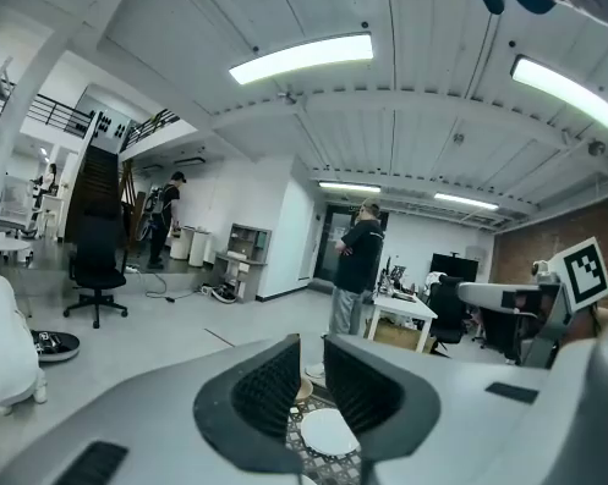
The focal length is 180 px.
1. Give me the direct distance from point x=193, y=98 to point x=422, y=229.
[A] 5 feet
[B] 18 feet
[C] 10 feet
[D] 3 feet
[B] 18 feet
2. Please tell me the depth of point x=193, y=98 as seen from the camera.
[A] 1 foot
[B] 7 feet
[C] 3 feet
[B] 7 feet
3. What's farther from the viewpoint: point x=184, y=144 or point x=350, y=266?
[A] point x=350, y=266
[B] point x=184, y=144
[B] point x=184, y=144
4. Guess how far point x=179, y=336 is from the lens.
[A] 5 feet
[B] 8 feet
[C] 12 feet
[A] 5 feet
